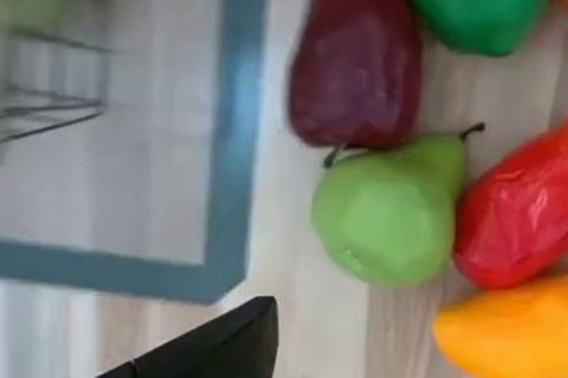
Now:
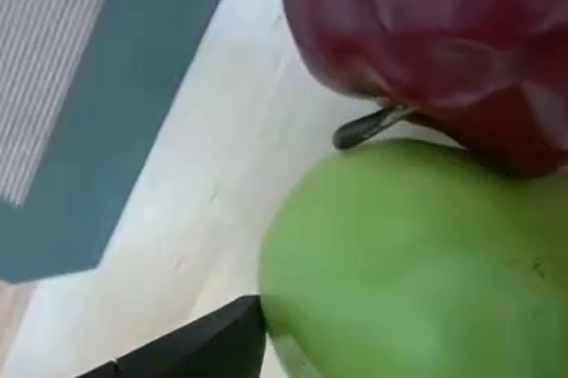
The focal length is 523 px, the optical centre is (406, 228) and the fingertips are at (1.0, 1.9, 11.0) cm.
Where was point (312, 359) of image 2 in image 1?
[346, 247]
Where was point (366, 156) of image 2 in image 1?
[335, 168]
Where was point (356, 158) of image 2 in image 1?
[332, 170]
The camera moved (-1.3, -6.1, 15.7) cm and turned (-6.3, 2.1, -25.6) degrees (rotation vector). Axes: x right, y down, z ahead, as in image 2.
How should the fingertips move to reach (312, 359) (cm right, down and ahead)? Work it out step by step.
Match in image 1: (346, 247)
Lens distortion: small
Without the rotation = (346, 247) rotated by (6.3, -2.1, 25.6) degrees = (337, 159)
Disparity in y = 159 - 359 = -200 px
Pixels from centre = 159 - 228 = -69 px
Depth = (focal length * move down - pixels from centre * move ahead) / disparity = (523 * (-6.1) - (-69) * 15.7) / (-200) = (-3190.3 - (-1083.3)) / (-200) = -2107 / (-200) = 10.5 cm
Right of the camera = (x - centre x) * depth / focal length = (312 - 406) * 10.5 / 523 = -1.9 cm
Down from the camera = (y - centre y) * depth / focal length = (359 - 228) * 10.5 / 523 = 2.6 cm
Offset = (right, down, depth) - fingertips = (-1.9, 2.6, 10.5) - (1.0, 1.9, 11.0) = (-2.9, 0.7, -0.5) cm
Is that point where the fingertips would close? maybe
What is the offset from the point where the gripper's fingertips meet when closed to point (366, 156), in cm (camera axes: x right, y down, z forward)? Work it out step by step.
Match in image 1: (335, 168)
Lens distortion: small
Without the rotation = (335, 168) rotated by (6.3, -2.1, 25.6) degrees = (361, 80)
Disparity in y = 80 - 156 = -76 px
Pixels from centre = 80 - 228 = -148 px
Depth = (focal length * move down - pixels from centre * move ahead) / disparity = (523 * (-6.1) - (-148) * 15.7) / (-76) = (-3190.3 - (-2323.6)) / (-76) = -866.7 / (-76) = 11.4 cm
Right of the camera = (x - centre x) * depth / focal length = (366 - 406) * 11.4 / 523 = -0.9 cm
Down from the camera = (y - centre y) * depth / focal length = (156 - 228) * 11.4 / 523 = -1.6 cm
Offset = (right, down, depth) - fingertips = (-0.9, -1.6, 11.4) - (1.0, 1.9, 11.0) = (-1.9, -3.5, 0.4) cm
Is that point where the fingertips would close? no
